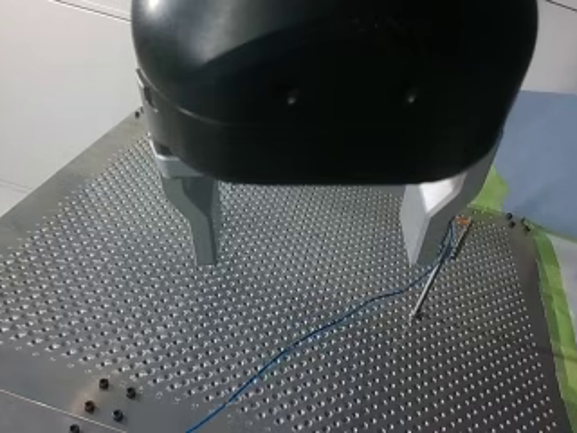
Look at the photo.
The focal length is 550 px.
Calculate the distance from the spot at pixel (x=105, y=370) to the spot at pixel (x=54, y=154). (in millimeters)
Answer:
I'd say 1453 mm.
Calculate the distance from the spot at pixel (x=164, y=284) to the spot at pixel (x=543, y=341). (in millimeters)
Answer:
I'd say 542 mm.
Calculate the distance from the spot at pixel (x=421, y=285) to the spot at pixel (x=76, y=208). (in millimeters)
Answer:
I'd say 532 mm.
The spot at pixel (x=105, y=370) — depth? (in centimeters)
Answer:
Its depth is about 57.9 cm.
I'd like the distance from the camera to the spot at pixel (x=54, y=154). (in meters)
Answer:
Around 1.850 m.
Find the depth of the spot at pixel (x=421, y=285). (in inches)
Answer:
It's 33.1 in away.
